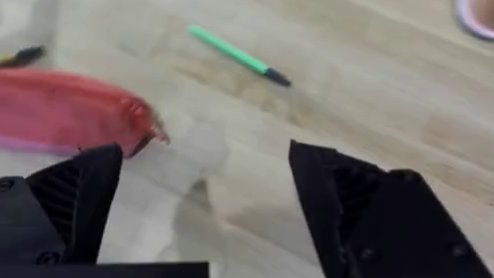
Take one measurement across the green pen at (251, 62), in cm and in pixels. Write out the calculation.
Physical size: about 14.6 cm
Edge pixels: (189, 26), (289, 85)
Apparent size = sqrt((289 - 189)^2 + (85 - 26)^2) = 116 px
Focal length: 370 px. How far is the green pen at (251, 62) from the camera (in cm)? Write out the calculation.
Depth = focal length * physical size / apparent size = 370 * 14.6 / 116 = 46.6 cm
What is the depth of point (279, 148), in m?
0.432
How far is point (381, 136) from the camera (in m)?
0.430
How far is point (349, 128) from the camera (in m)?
0.434
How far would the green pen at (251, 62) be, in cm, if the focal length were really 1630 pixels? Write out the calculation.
Depth = focal length * physical size / apparent size = 1630 * 14.6 / 116 = 205.2 cm
